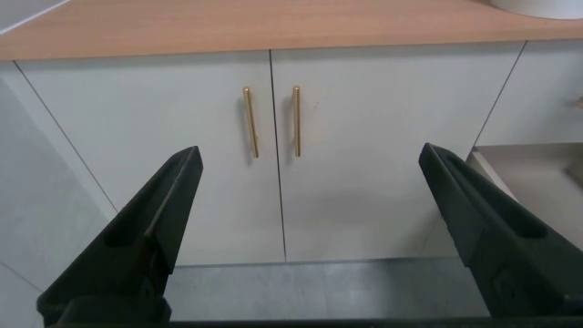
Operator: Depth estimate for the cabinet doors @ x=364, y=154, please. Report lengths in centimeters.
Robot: ~60.0 centimetres.
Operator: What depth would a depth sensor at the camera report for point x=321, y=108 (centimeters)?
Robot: ~51.9 centimetres.
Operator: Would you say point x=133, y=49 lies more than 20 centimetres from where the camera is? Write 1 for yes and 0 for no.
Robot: 1
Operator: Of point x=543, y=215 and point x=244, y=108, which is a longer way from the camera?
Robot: Point x=543, y=215.
